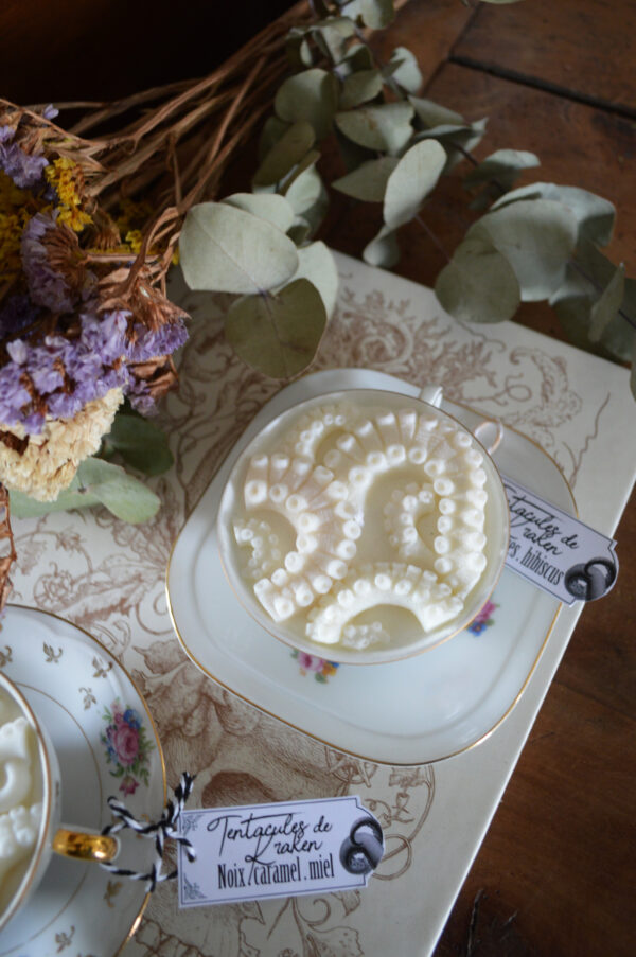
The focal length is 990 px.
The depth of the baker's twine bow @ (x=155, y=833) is 0.320 m.
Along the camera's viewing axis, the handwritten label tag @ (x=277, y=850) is 0.335 m out.
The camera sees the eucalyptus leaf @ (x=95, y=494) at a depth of 0.367 m.
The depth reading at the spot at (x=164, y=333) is 0.301 m.
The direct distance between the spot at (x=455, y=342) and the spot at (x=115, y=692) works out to 0.201 m.
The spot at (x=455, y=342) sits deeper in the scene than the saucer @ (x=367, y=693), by 0.070 m.
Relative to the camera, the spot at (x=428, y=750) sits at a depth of 0.340 m.
